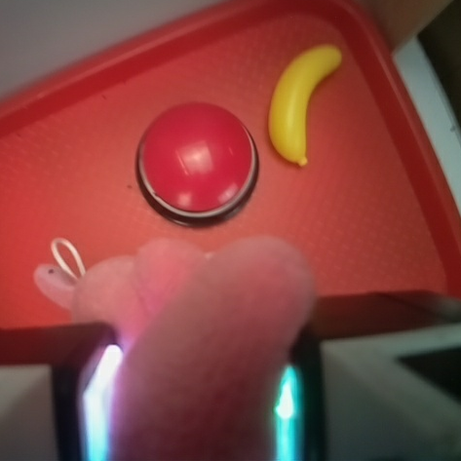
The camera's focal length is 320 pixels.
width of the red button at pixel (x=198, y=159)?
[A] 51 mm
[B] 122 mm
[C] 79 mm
[C]
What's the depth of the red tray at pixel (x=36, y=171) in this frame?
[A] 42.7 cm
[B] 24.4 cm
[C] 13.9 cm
[B]
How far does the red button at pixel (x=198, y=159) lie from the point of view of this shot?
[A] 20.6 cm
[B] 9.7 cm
[A]
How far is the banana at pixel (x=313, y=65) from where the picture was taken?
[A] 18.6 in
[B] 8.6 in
[B]
